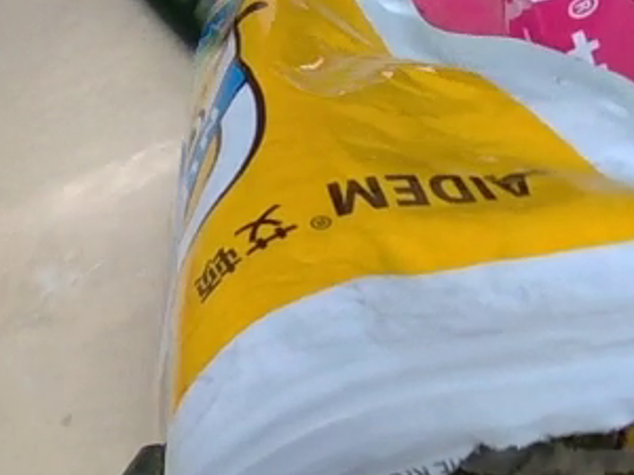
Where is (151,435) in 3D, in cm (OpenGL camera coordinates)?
(-8.8, -10.5, -46.8)

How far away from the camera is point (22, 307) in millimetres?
466

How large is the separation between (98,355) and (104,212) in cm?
7.6

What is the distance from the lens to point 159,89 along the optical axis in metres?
0.448

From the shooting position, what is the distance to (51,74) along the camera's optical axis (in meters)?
0.452

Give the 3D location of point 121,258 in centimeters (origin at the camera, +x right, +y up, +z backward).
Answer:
(-10.1, -1.1, -46.0)

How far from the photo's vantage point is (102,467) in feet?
1.549

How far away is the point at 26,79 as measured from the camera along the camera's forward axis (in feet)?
1.488

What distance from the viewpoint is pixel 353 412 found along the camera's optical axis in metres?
0.090

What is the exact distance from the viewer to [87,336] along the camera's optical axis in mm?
465

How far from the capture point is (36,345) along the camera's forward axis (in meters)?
0.468

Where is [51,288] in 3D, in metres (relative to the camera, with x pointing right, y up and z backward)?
(-0.139, -0.027, -0.464)

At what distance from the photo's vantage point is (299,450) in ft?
0.292
